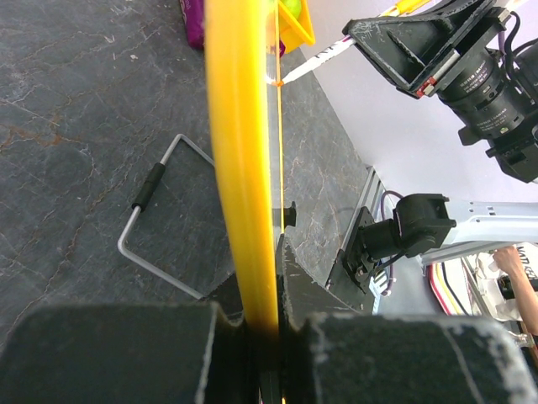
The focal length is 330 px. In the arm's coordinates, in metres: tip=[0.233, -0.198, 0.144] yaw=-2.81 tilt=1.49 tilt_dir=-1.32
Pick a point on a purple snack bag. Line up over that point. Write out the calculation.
Purple snack bag: at (195, 29)
Spot straight below the gripper: (122, 307)
Error right in the image ≈ -0.006 m (as if seen from straight overhead; perspective puts the point's pixel right of the landing spot)
Error up in the image ≈ 0.323 m
Image right, in the arm's axes = (cos(yaw), sin(yaw)) = (cos(-2.81), sin(-2.81)) = (-0.946, -0.326)
Image up, in the arm's axes = (-sin(yaw), cos(yaw)) = (0.326, -0.946)
Move = error right * image right + error up * image up = -0.006 * (-0.946, -0.326) + 0.323 * (0.326, -0.946) = (0.111, -0.304) m
New position = tip + move = (0.233, -0.198) + (0.111, -0.304) = (0.344, -0.502) m
Length of the move = sqrt(0.111^2 + (-0.304)^2) = 0.324 m
Lined up before the move (within 0.02 m)? 0.324 >= 0.02, so no
